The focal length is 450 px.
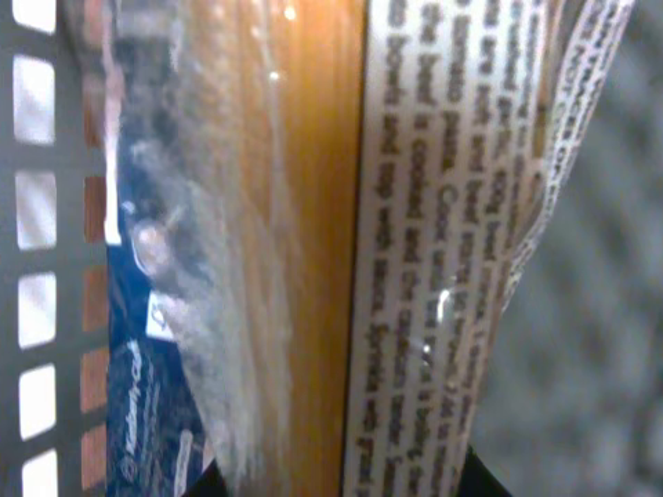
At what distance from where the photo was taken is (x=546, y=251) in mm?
167

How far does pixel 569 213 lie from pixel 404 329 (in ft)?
0.421

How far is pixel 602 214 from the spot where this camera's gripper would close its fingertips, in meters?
0.123

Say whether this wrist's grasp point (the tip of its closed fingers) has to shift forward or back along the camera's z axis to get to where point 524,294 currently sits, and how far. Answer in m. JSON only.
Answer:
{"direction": "forward", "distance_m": 0.077}

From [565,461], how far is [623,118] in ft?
0.440

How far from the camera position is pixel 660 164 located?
150 mm

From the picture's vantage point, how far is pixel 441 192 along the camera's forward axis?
0.060 metres

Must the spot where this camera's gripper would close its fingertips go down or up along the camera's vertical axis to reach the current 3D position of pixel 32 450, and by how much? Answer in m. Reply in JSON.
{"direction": "down", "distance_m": 0.048}

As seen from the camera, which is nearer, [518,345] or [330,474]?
[330,474]

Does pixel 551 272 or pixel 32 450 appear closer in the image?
pixel 551 272

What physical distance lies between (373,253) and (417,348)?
1.6cm

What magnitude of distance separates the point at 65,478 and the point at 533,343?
20.9 cm

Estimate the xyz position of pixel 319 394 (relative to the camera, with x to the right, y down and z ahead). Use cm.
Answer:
(-0.2, 2.2, 6.7)

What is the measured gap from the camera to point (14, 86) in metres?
0.160

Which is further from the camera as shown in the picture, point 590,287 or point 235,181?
point 590,287

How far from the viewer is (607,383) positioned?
16.4 centimetres

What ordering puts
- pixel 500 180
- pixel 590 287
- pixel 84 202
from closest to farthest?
1. pixel 500 180
2. pixel 590 287
3. pixel 84 202

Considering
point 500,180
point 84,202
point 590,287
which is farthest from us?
point 84,202

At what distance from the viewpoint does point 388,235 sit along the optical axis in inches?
2.42

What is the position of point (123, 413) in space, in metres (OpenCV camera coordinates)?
(-0.081, 0.065, 0.179)

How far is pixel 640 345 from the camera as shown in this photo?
159 millimetres

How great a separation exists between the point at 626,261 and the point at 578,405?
5.9 centimetres

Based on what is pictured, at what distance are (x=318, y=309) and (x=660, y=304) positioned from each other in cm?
15.2

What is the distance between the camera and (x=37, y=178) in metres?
0.171

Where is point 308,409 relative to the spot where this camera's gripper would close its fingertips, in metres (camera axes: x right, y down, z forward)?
(-0.008, -0.010, -0.027)

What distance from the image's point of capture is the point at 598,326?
0.163m

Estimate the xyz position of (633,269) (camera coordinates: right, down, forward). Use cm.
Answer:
(11.0, 0.8, 15.7)
